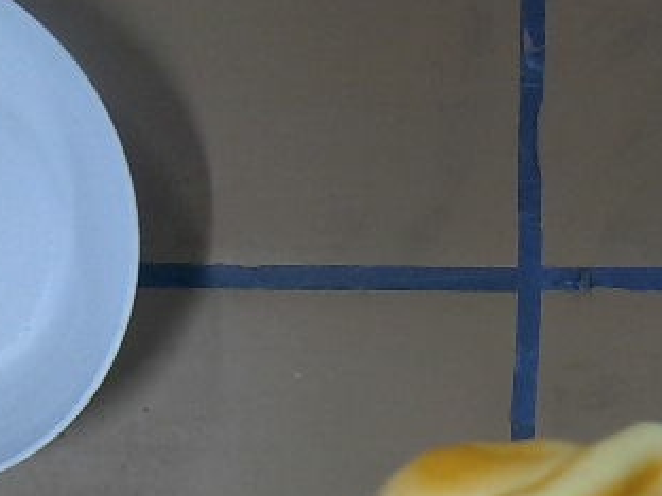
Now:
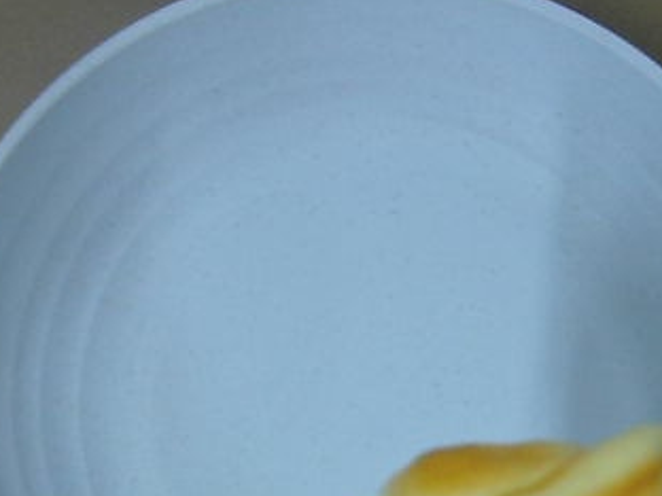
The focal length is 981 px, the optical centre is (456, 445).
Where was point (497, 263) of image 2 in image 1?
out of view
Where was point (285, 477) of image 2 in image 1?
out of view
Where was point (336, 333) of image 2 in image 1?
out of view
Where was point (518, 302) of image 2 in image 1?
out of view
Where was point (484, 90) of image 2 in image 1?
out of view
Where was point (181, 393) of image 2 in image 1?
out of view
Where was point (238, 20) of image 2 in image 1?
out of view
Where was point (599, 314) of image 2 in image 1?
[38, 139]
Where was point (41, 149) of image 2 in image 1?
out of view
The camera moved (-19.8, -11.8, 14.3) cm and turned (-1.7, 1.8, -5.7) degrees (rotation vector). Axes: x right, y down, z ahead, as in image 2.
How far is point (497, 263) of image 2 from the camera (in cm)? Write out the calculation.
In image 1: out of view, so can't triangulate
Depth by eye ≈ 23.0 cm
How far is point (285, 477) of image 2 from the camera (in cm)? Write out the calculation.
In image 1: out of view, so can't triangulate
Depth by eye ≈ 23.9 cm
